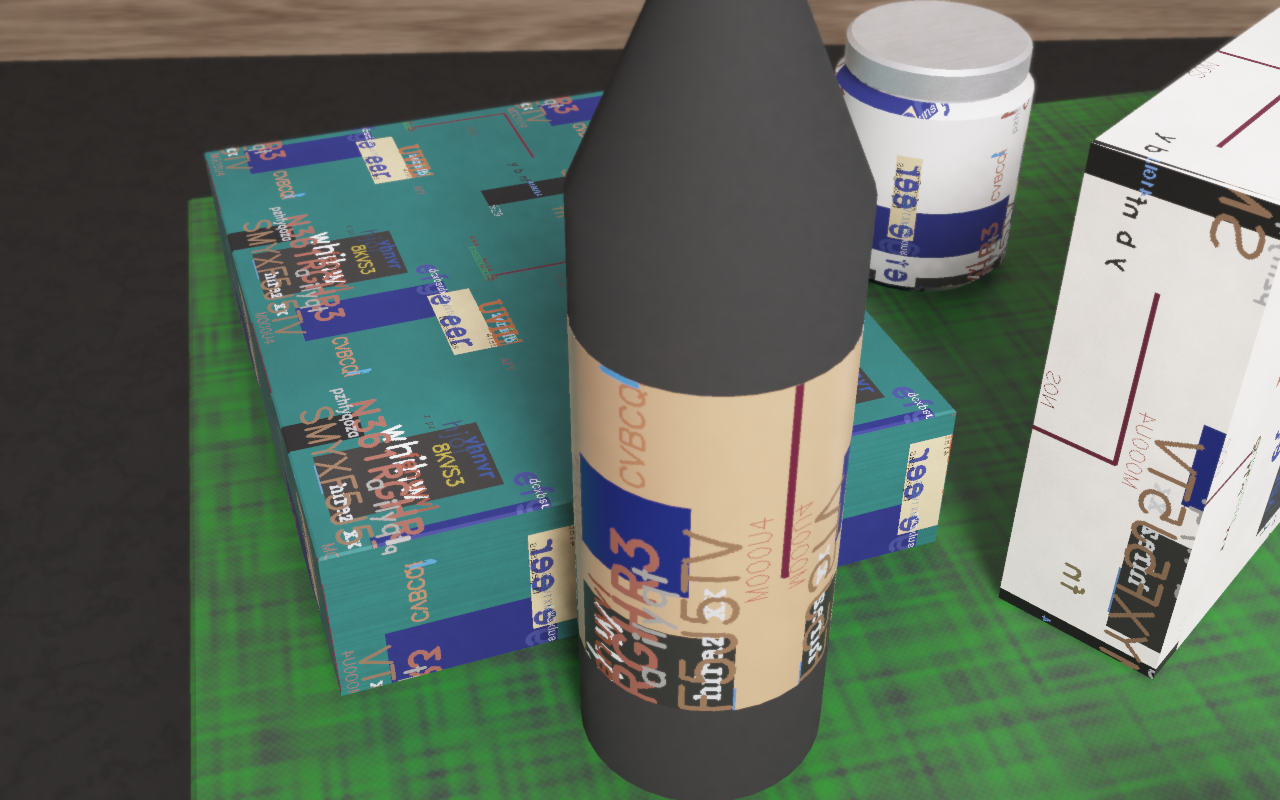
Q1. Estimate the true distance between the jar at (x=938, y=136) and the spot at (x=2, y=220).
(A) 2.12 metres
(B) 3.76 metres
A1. (A) 2.12 metres

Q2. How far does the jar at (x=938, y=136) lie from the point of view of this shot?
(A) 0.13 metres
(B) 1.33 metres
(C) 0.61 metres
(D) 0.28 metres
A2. (C) 0.61 metres

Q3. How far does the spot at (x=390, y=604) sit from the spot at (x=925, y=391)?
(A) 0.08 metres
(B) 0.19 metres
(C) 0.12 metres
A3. (B) 0.19 metres

